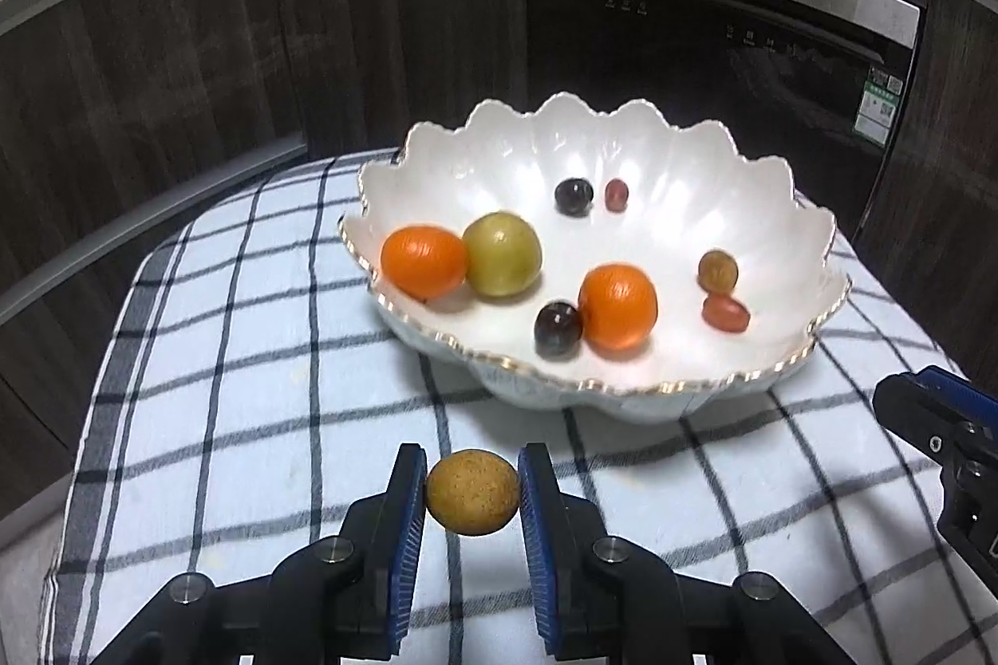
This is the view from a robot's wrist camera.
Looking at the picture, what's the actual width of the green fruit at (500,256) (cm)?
Roughly 4.3 centimetres.
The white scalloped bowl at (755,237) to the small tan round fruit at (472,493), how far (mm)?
Roughly 277 millimetres.
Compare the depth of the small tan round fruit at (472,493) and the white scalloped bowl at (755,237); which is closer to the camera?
The small tan round fruit.
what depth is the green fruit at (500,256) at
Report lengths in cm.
Roughly 26.3 centimetres.
